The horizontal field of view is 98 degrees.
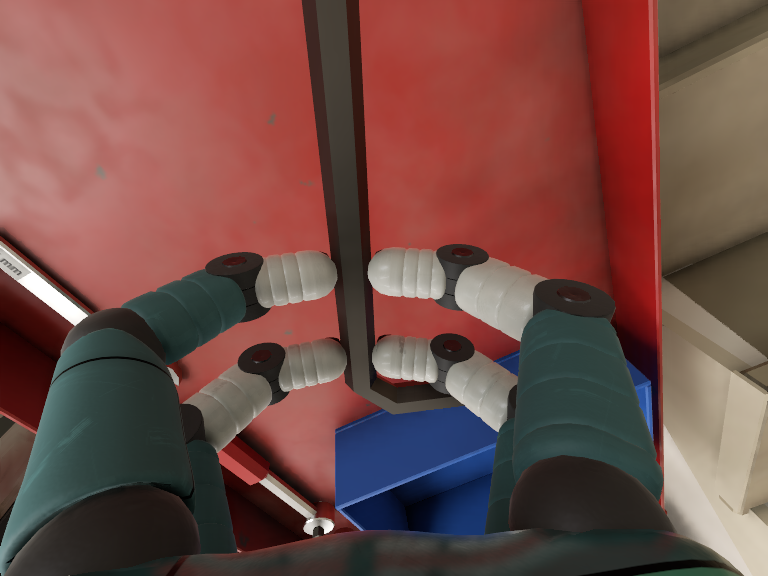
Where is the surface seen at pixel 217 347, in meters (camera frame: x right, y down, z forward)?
(-0.124, 0.044, 0.249)

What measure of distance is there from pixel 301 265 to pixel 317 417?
236mm

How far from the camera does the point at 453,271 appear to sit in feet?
0.32

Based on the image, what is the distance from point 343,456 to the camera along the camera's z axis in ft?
0.92

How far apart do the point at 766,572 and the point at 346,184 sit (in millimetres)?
768

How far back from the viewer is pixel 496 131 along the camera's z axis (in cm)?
19.9

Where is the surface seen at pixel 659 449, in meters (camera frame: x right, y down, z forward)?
(0.263, 0.154, 0.319)

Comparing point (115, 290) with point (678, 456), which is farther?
point (678, 456)

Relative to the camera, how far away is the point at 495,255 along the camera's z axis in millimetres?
241

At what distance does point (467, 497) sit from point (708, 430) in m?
0.34

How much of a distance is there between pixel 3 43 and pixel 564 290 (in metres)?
0.26

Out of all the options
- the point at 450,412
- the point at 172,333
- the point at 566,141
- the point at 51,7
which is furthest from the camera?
the point at 450,412

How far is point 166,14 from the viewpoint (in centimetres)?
15.5

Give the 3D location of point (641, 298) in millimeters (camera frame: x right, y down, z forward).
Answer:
(184, 7, 238)

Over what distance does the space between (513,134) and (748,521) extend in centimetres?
62.0

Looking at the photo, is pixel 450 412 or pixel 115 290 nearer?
pixel 115 290

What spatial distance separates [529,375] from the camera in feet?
0.20

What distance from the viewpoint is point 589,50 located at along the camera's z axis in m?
0.18

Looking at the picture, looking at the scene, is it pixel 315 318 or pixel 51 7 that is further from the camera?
pixel 315 318

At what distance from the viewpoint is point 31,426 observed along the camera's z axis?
208mm

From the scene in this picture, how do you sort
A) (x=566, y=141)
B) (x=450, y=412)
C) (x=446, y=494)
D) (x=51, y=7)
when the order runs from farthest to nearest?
1. (x=446, y=494)
2. (x=450, y=412)
3. (x=566, y=141)
4. (x=51, y=7)

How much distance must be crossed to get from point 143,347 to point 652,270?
265 mm

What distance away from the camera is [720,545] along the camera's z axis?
582 millimetres
